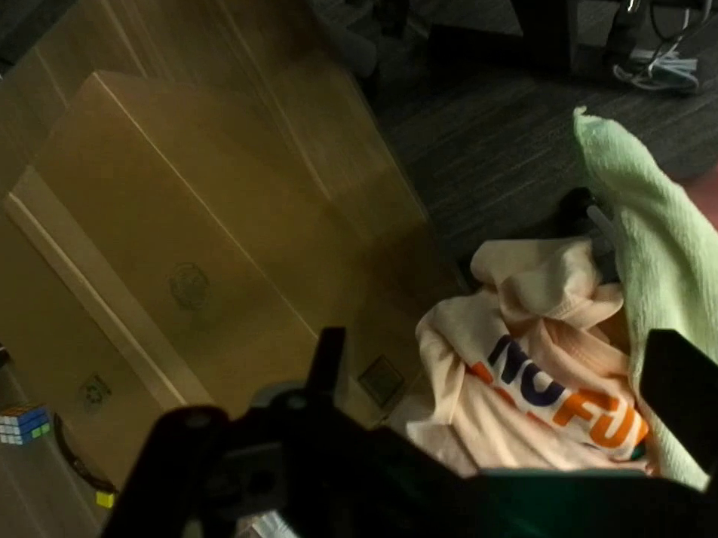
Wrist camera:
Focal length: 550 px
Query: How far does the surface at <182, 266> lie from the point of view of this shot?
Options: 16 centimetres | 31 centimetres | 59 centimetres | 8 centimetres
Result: 59 centimetres
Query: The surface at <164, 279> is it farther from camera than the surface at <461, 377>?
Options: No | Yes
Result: Yes
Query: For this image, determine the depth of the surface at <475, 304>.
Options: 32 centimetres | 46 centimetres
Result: 46 centimetres
